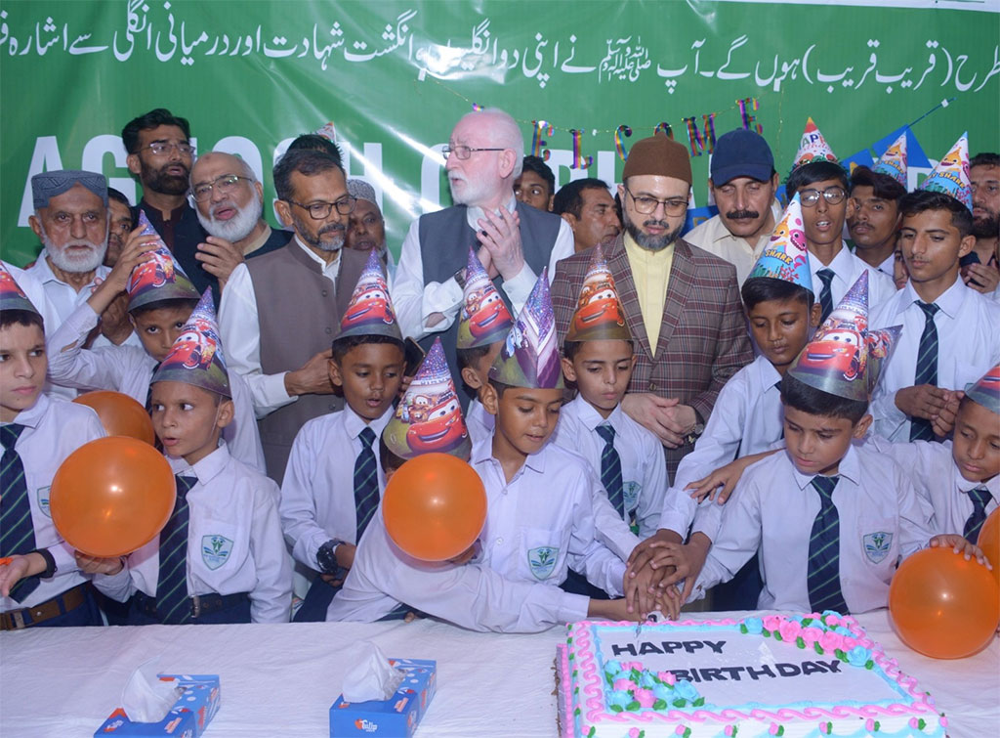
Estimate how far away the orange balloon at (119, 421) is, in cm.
254.7
